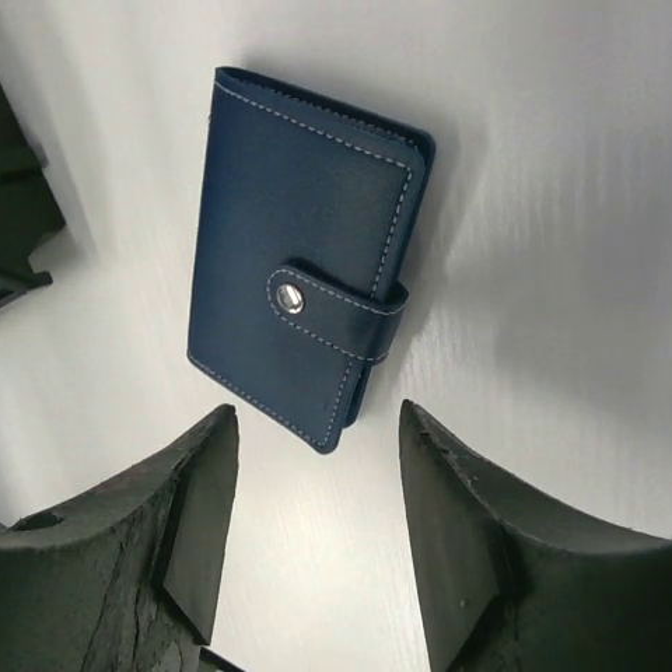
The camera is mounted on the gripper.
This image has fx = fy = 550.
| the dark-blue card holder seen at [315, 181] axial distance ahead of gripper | 5 cm. |
